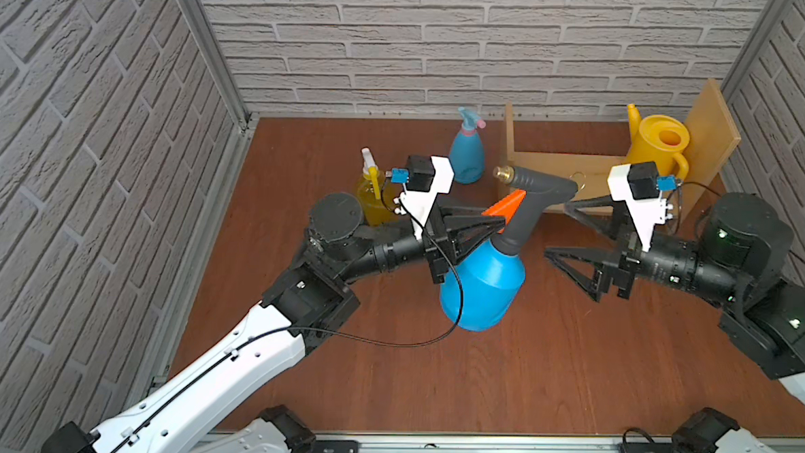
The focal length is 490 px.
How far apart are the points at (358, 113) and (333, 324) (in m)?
0.805
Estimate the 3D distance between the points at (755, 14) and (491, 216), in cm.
84.1
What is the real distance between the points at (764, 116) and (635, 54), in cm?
30.3
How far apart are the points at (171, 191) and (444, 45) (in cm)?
64.0
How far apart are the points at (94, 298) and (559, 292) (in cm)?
77.8
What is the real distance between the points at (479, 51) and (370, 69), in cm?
26.0
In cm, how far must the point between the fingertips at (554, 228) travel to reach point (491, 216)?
8.1
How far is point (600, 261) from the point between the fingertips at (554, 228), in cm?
9.3
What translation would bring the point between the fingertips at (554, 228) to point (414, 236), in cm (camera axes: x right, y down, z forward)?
-16.8, 0.5, -3.7
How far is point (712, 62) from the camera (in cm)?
114.1
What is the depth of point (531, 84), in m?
1.195
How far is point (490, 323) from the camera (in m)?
0.657
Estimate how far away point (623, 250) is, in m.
0.525
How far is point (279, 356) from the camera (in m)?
0.491
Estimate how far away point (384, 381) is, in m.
0.845
